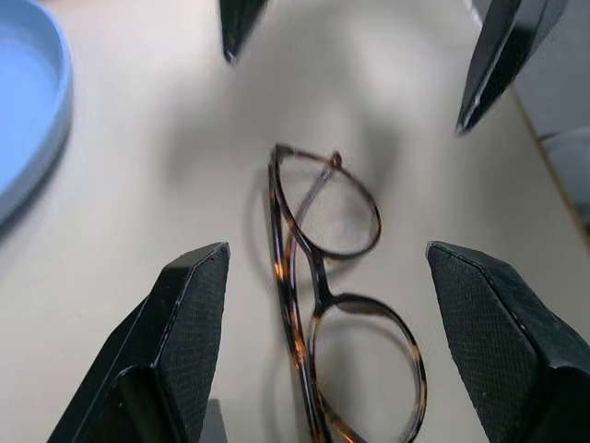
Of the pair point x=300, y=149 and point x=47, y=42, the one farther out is point x=47, y=42.
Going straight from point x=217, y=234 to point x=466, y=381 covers 112 millimeters.
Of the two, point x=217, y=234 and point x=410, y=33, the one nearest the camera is point x=217, y=234.
